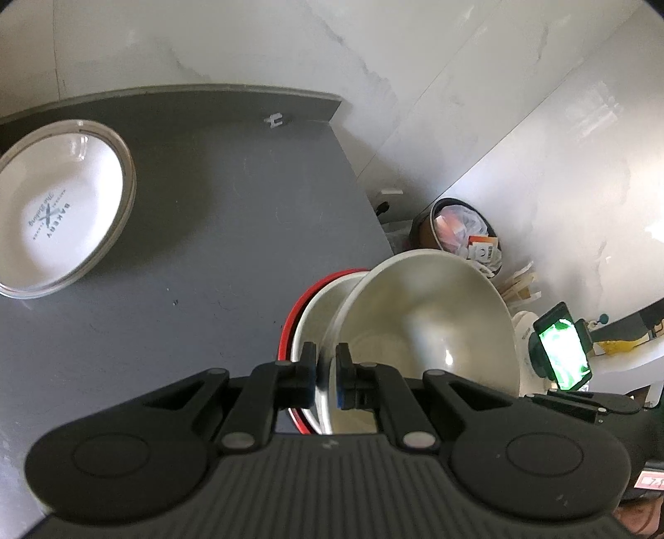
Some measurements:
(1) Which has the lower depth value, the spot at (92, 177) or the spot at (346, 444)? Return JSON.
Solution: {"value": "spot at (346, 444)"}
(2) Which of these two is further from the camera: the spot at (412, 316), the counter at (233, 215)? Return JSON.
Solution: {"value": "counter at (233, 215)"}
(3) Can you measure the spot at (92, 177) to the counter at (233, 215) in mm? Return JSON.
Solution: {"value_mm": 176}
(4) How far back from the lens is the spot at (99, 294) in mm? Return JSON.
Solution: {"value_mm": 242}
